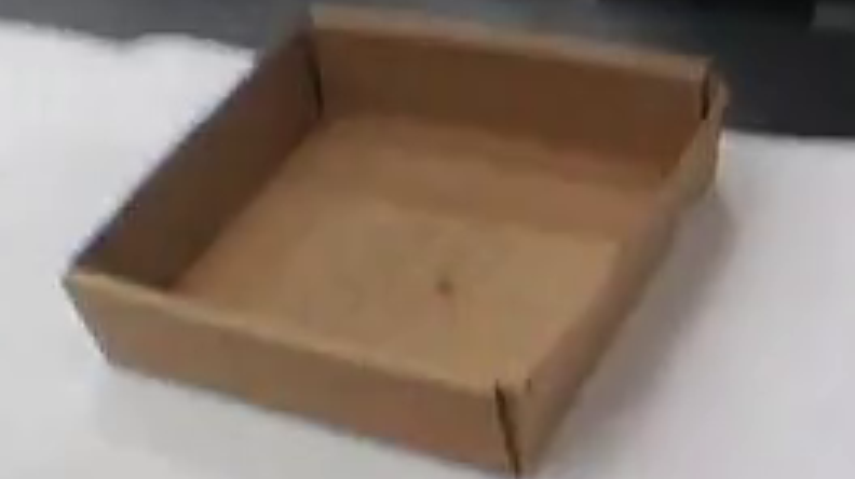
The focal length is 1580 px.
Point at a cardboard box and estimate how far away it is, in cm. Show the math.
Pixel: (399, 241)
Endpoints: (179, 148), (646, 281)
Size in the image = √((646 - 179)² + (281 - 148)²) = 486 px
Actual size ≈ 16.2 cm
Distance from the camera = focal length · actual size / size in the image = 1580 · 16.2 / 486 = 52.7 cm
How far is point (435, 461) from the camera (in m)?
0.452
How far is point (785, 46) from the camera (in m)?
0.564
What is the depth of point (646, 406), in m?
0.454
